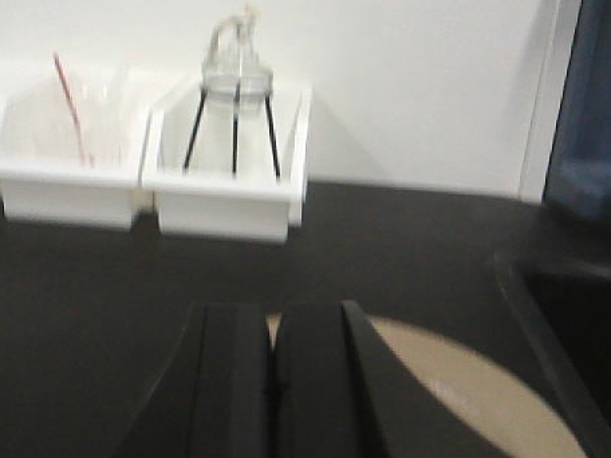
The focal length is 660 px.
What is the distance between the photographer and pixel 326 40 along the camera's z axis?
0.796 meters

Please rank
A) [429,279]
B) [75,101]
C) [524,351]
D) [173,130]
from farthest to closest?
1. [75,101]
2. [173,130]
3. [429,279]
4. [524,351]

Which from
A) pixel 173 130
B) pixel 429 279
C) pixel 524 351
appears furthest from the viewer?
pixel 173 130

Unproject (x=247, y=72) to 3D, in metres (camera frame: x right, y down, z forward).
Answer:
(-0.060, -0.163, 0.677)

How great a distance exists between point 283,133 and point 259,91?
0.069 meters

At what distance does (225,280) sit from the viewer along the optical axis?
1.902 feet

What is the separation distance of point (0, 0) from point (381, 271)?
0.574m

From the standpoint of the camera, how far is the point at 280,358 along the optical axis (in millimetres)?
99

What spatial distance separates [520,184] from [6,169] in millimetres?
604

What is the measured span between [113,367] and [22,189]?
279 millimetres

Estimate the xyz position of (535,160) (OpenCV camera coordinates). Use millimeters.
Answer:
(284, -86, 834)

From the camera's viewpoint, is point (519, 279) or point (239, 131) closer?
point (519, 279)

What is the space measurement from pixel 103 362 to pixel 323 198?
387 mm

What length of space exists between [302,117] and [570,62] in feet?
1.122

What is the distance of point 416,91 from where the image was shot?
81.7 cm

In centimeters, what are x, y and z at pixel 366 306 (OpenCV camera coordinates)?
(5.0, 6.4, 56.3)

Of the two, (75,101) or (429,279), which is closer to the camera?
(429,279)

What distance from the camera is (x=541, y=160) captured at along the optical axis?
0.832 m

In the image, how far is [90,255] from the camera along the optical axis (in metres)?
0.601

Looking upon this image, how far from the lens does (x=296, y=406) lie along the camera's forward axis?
0.293 feet

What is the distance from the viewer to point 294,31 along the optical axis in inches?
31.22

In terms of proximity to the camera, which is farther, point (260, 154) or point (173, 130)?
point (260, 154)

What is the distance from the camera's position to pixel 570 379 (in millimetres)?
498
